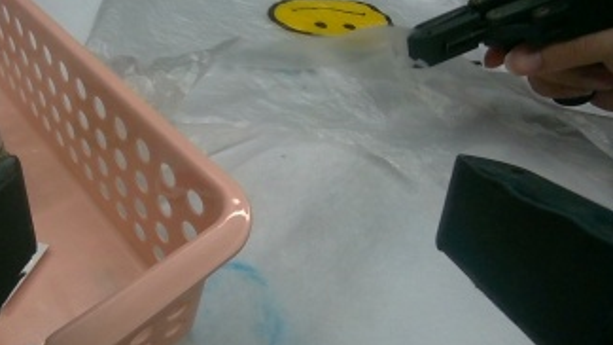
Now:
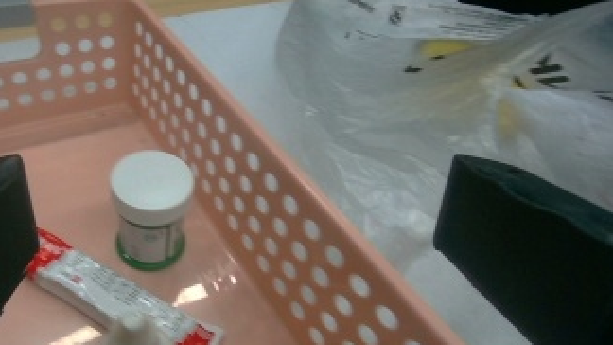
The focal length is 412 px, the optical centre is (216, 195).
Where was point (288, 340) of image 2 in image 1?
[123, 246]
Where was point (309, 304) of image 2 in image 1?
[125, 196]
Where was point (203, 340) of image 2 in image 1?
hidden
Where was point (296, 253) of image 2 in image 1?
[101, 142]
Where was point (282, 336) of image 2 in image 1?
[117, 243]
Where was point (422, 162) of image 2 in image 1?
[283, 77]
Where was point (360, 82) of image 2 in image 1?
[224, 13]
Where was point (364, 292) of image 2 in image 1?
[149, 157]
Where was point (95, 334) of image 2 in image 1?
out of view
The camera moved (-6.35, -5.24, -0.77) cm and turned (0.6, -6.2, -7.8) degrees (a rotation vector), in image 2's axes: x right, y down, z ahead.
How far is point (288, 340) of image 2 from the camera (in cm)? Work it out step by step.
Same point in image 1: (123, 246)
Lens distortion: small
Without the rotation = (123, 246) rotated by (-0.6, 6.2, 7.8) degrees = (163, 239)
Parallax in x = 163 - 288 = -125 px
Pixels from centre = 163 - 216 = -53 px
Depth = (focal length · move right - pixels from centre · move ahead) / parallax = (412 · (-6.35) - (-53) · (-0.77)) / (-125) = (-2616.2 - 40.81) / (-125) = -2657.01 / (-125) = 21.3 cm
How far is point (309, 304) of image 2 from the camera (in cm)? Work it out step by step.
Same point in image 1: (125, 196)
Lens distortion: small
Without the rotation = (125, 196) rotated by (-0.6, 6.2, 7.8) degrees = (171, 191)
Parallax in x = 171 - 309 = -138 px
Pixels from centre = 171 - 216 = -45 px
Depth = (focal length · move right - pixels from centre · move ahead) / parallax = (412 · (-6.35) - (-45) · (-0.77)) / (-138) = (-2616.2 - 34.65) / (-138) = -2650.85 / (-138) = 19.2 cm
